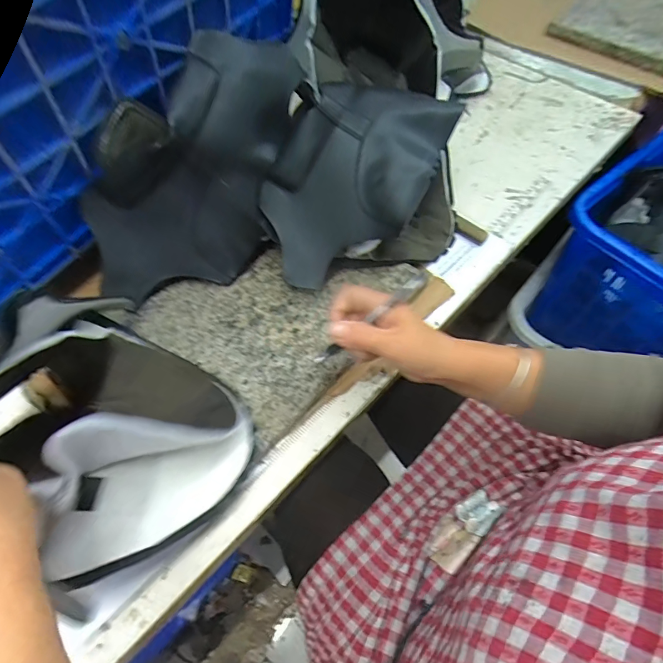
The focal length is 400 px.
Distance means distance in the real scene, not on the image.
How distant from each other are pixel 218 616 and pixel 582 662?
101.5 centimetres

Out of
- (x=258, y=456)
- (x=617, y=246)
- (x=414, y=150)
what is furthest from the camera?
(x=617, y=246)

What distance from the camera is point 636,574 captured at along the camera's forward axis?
0.189m

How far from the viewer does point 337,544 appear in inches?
17.01

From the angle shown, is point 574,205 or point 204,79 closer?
point 204,79

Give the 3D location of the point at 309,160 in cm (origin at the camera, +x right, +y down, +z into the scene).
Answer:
(-2.4, -19.3, 45.6)

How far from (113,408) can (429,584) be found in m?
0.353

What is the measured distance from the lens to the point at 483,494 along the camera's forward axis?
0.429 metres

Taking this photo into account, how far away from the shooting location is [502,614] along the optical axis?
214 mm

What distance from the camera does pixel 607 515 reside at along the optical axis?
21.5 cm

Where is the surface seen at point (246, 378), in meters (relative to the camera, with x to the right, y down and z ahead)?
(-0.094, 0.053, 0.442)

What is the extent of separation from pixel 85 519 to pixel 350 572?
0.858ft

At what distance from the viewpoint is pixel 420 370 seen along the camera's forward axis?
0.366 m

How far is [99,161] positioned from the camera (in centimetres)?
43.6

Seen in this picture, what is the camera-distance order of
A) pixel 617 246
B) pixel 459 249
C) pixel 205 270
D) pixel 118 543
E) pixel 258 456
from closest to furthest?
1. pixel 118 543
2. pixel 258 456
3. pixel 205 270
4. pixel 459 249
5. pixel 617 246

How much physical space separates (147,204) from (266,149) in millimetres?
151

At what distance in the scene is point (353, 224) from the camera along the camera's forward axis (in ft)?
1.516

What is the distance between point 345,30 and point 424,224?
369 millimetres

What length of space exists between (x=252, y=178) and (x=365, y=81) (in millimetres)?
252

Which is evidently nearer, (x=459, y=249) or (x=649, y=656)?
(x=649, y=656)

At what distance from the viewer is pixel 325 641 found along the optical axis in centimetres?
41.3

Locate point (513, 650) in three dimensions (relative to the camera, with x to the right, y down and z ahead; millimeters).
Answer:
(90, 159, 193)

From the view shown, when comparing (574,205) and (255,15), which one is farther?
(574,205)
